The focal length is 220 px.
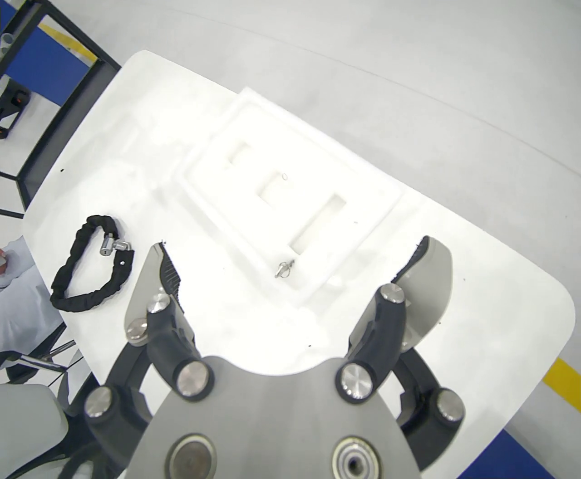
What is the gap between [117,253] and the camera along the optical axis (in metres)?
0.396

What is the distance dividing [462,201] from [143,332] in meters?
1.021

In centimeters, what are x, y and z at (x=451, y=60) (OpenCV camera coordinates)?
(75.2, -75.7, 88.4)

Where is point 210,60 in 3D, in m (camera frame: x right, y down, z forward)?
(-0.432, -0.999, 1.238)

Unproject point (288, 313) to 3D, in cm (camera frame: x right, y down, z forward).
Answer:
(0.6, 12.0, 30.7)

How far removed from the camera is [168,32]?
1.376 metres

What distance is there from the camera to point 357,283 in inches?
11.35

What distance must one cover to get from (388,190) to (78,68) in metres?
2.258

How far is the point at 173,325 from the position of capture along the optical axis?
0.256ft

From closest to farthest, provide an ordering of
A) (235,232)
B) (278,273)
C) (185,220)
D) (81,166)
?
(278,273) → (235,232) → (185,220) → (81,166)

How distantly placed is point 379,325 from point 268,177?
0.278m

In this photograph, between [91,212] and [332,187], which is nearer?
[332,187]

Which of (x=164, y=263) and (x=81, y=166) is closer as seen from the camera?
(x=164, y=263)

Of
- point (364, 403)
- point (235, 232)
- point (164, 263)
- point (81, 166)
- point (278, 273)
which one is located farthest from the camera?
point (81, 166)

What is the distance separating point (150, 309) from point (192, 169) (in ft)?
1.036

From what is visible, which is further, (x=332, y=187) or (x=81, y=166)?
(x=81, y=166)

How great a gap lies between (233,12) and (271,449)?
1867 millimetres

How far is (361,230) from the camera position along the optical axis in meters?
0.265

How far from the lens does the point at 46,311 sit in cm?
59.0

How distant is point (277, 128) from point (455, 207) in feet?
2.645

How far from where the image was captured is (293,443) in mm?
45

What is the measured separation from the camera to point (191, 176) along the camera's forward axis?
1.155 feet

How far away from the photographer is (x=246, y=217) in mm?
315
